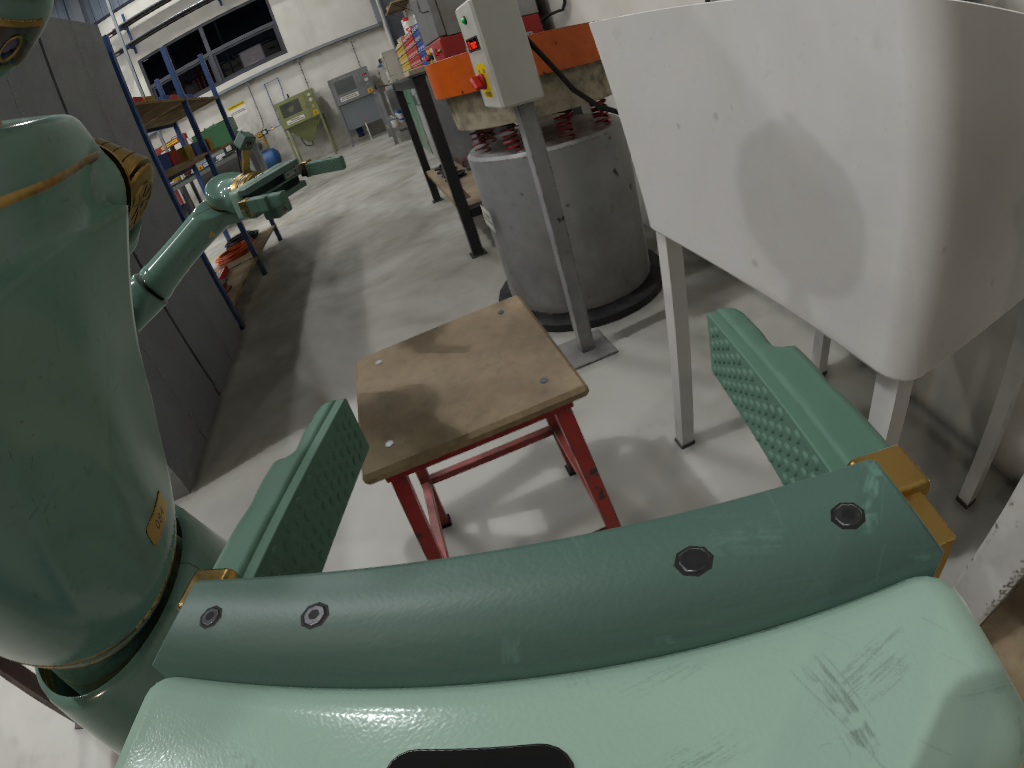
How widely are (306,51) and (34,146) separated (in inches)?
397.00

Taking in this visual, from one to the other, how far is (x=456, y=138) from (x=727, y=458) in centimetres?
348.9

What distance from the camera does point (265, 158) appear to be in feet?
26.449

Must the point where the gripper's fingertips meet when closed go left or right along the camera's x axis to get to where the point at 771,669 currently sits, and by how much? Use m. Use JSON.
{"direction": "right", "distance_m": 0.020}

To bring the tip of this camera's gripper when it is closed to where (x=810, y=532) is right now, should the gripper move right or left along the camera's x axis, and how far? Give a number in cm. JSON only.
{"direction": "right", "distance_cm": 3.1}

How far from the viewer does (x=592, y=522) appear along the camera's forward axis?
1.011m

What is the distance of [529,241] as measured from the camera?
147.6cm

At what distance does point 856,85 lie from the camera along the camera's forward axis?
0.279m

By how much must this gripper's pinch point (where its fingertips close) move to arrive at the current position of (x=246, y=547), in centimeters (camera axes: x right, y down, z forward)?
(-6.3, 3.6, -5.3)

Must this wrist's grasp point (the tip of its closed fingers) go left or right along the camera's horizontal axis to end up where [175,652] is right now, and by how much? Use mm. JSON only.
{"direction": "left", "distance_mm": 56}

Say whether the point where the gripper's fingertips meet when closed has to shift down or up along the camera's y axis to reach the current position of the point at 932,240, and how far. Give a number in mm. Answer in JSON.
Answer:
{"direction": "up", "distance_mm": 111}

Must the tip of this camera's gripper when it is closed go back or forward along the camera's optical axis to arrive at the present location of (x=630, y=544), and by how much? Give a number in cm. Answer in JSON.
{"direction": "back", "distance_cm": 9.2}

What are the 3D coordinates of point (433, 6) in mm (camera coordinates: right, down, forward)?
(-327, -1572, 1733)

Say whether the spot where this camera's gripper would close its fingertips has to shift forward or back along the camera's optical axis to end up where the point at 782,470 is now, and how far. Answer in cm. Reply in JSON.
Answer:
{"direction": "back", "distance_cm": 5.1}

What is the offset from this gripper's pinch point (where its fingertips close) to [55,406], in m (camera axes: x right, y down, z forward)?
(-0.335, 0.016, 0.118)

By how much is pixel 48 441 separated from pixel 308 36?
10.363 m

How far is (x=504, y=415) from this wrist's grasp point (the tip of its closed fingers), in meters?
0.470

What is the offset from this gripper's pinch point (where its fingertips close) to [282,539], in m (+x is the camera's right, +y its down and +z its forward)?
(-0.056, 0.035, -0.047)

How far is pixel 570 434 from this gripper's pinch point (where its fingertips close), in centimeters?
53.9

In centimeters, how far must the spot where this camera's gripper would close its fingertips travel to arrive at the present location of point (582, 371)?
127.0
